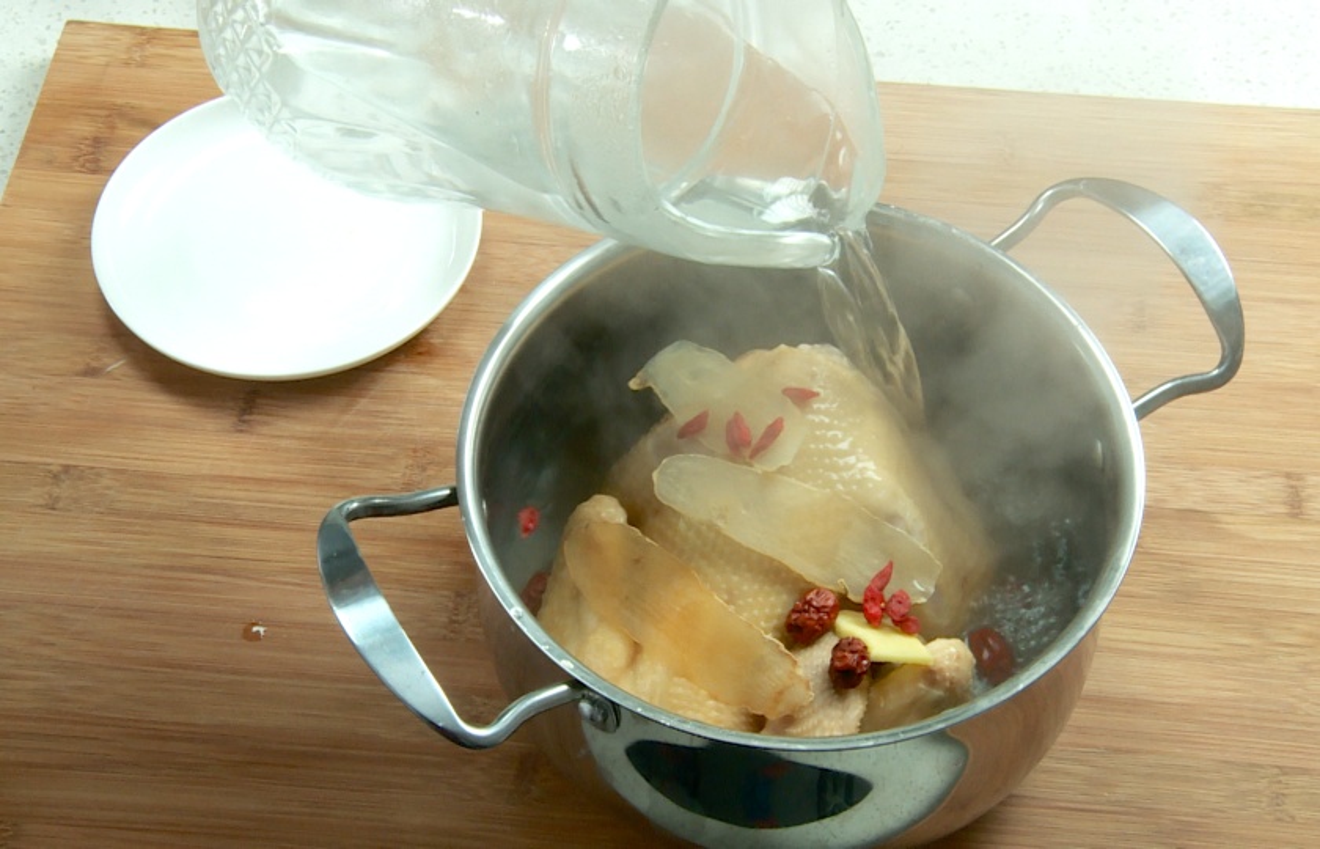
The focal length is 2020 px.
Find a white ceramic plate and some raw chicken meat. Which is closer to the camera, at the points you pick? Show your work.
White ceramic plate: at (267, 255), depth: about 73.3 cm
Raw chicken meat: at (758, 582), depth: about 60.0 cm
Depths: 60.0 < 73.3
Closer: raw chicken meat
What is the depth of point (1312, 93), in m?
0.856
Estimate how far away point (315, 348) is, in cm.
70.1
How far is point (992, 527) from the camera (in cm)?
65.2
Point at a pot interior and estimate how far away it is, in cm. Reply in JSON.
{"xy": [973, 390], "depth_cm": 64.8}
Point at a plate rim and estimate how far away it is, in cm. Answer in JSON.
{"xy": [231, 129], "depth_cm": 76.2}
